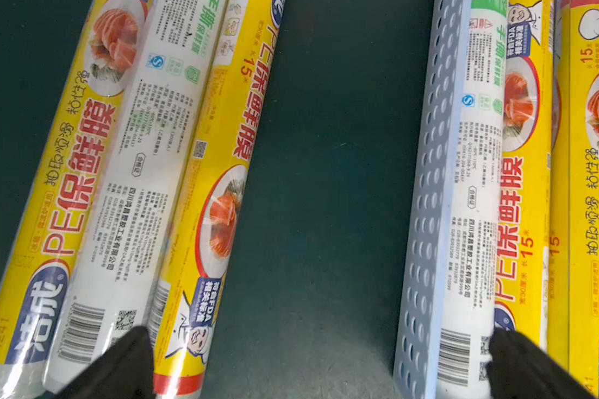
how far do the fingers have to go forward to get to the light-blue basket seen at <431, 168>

The fingertips would draw even with the light-blue basket seen at <431, 168> after a forward move of 142 mm.

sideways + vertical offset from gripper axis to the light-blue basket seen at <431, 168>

In the gripper's own frame, pointing the fingers straight at the light-blue basket seen at <431, 168> calls for a shift of 67 mm right and 30 mm down.

